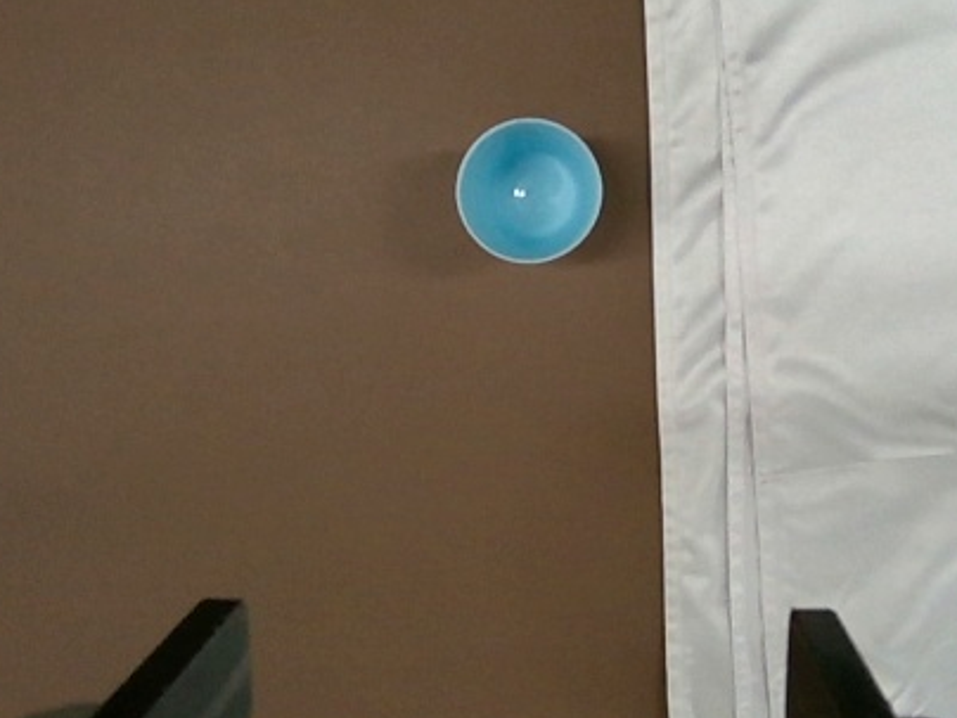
Input: Is the gripper going to be short of the blue cup even after moving 10 inches in the direction it points? (Y/N)
Output: Y
Input: Up or down, going by the wrist camera, to point the end effector at the blue cup?
Output: up
